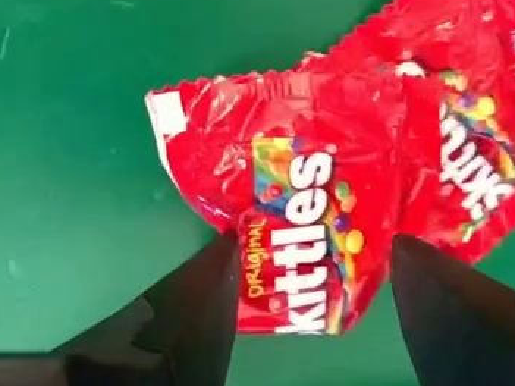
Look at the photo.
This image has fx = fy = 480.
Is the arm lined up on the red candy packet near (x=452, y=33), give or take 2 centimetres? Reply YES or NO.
NO

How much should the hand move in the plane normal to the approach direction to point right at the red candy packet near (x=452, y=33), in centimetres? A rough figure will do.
right 3 / up 5

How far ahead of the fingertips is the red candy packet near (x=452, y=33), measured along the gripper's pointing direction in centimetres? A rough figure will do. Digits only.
2

